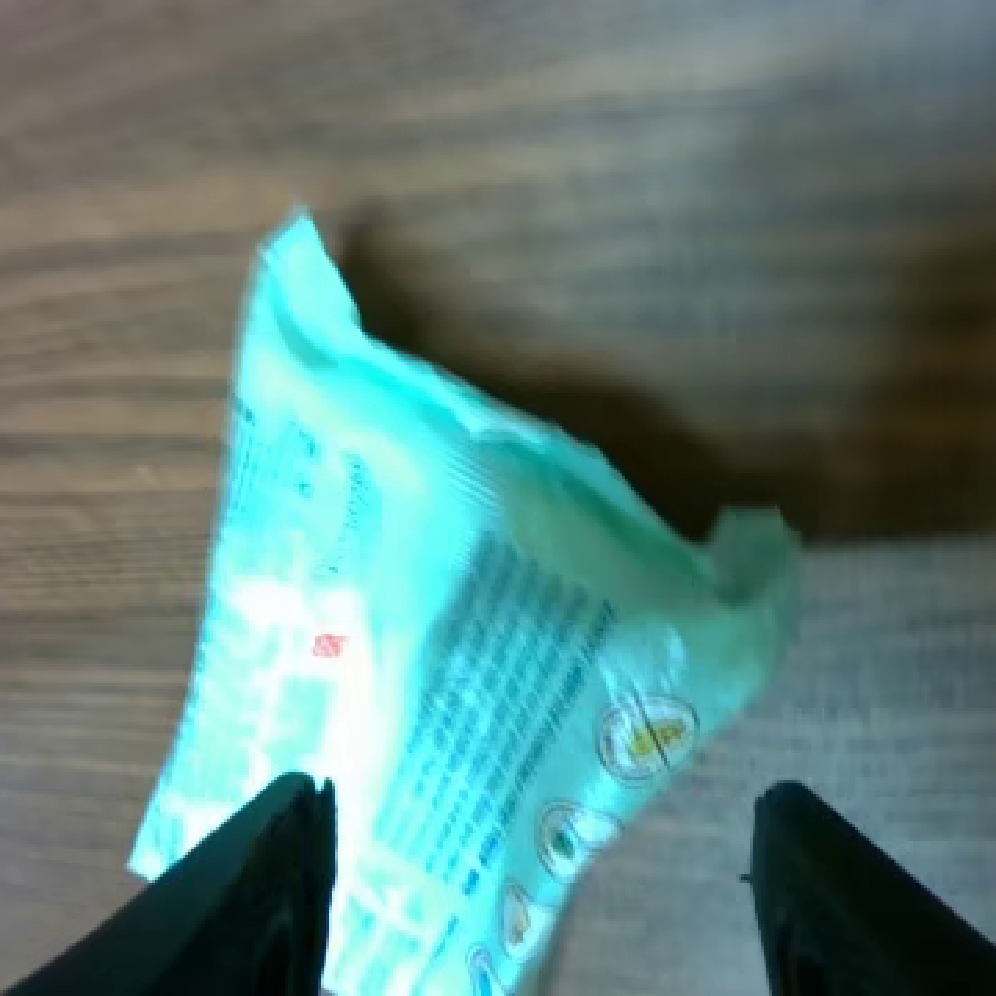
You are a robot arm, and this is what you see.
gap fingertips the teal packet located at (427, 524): 1.6 inches.
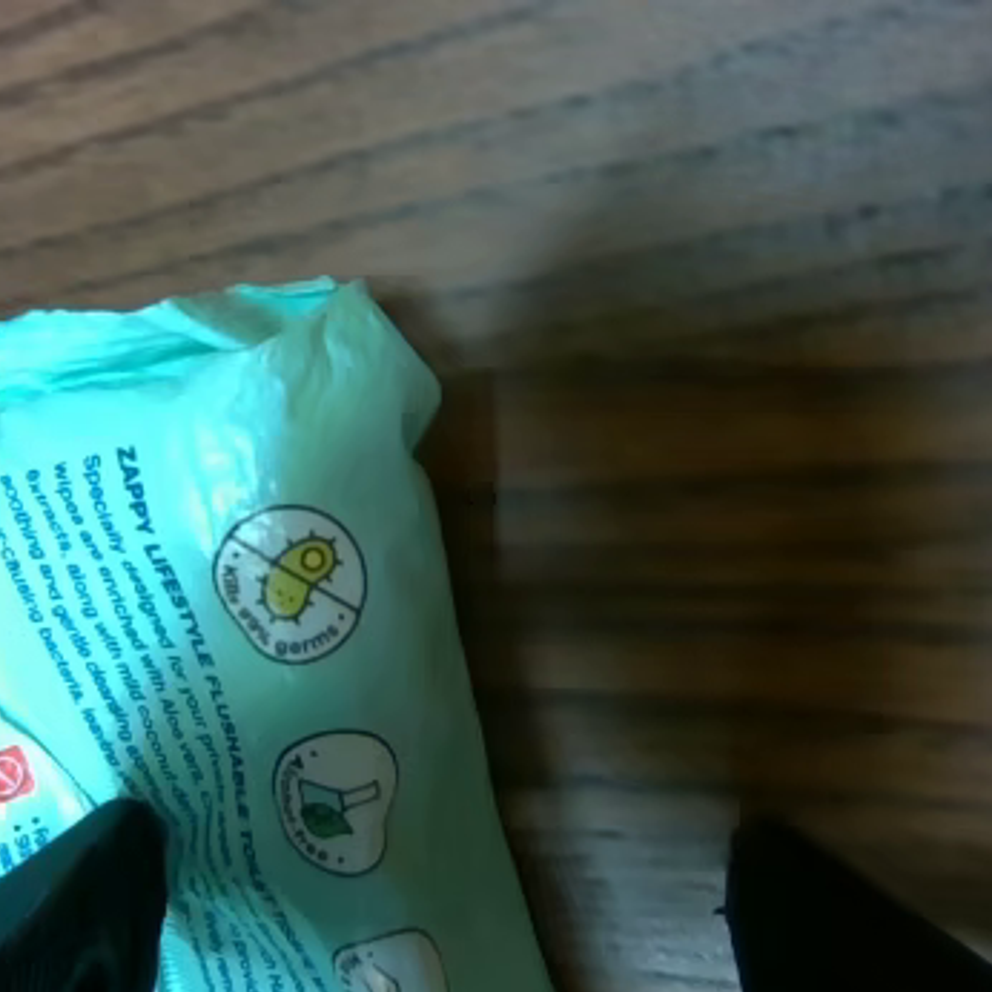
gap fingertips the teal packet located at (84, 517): 2.0 inches.
